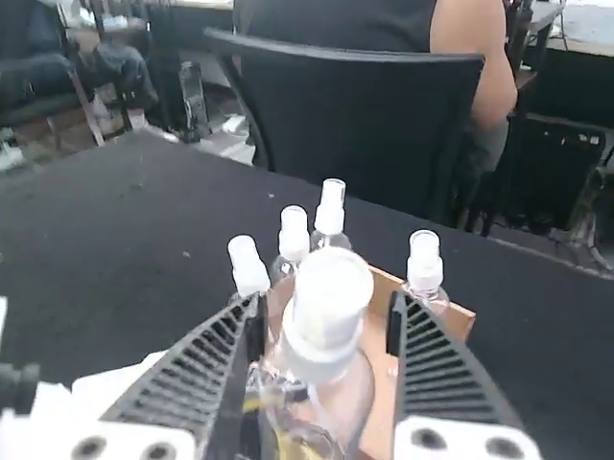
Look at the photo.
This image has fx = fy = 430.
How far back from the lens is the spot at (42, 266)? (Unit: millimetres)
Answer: The depth is 505 millimetres.
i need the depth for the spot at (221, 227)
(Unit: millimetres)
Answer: 535 millimetres.
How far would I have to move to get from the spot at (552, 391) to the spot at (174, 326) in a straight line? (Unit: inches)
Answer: Just about 13.4 inches.
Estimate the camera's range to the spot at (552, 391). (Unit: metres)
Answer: Looks like 0.351 metres.
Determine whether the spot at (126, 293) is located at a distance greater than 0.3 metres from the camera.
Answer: Yes.
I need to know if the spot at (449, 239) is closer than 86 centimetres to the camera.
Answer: Yes.
